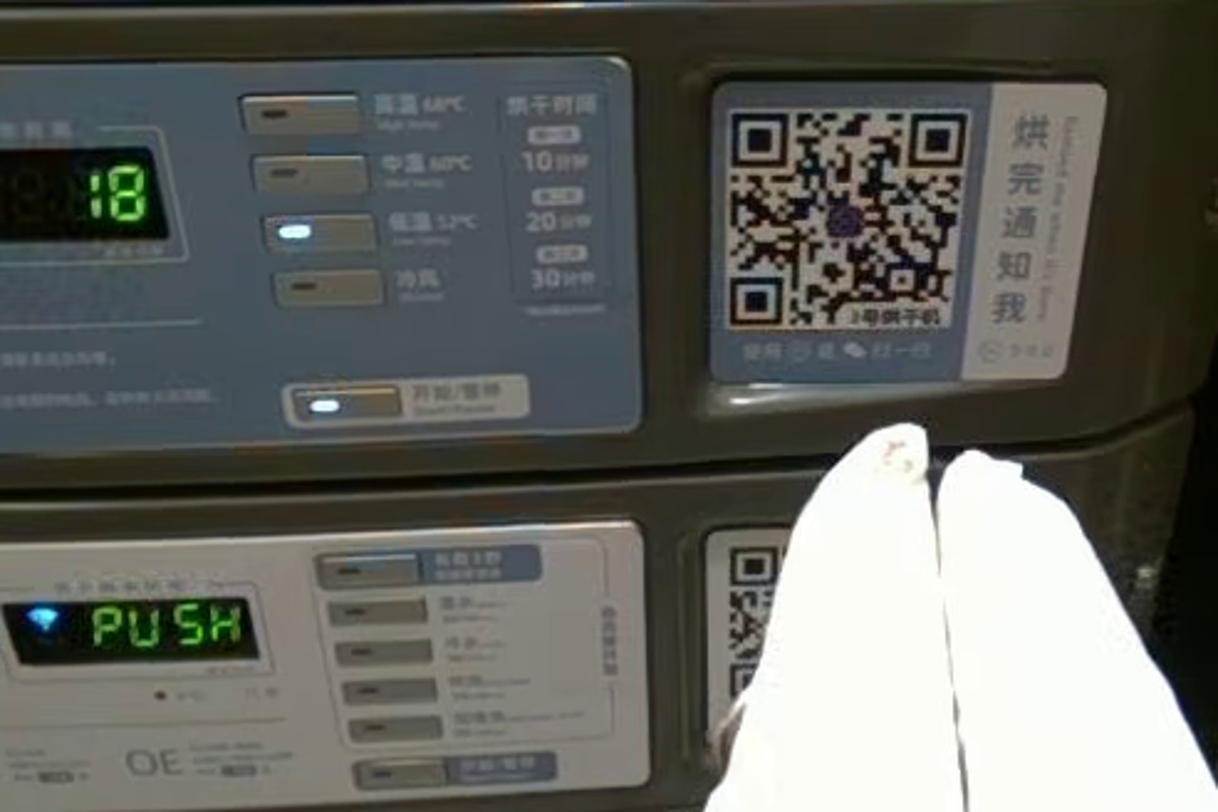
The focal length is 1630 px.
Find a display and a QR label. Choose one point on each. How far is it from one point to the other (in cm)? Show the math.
Display: at (73, 191), depth ≈ 38.3 cm
QR label: at (842, 174), depth ≈ 40.9 cm
Offset across the image ≈ 18.3 cm
Depth offset = 40.9 − 38.3 = 2.6 cm
Total distance = √(offset across the image² + depth offset²) = √(18.3² + 2.6²) = 18.5 cm
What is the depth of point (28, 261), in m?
0.392
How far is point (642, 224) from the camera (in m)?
0.408
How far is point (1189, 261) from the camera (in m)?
0.448
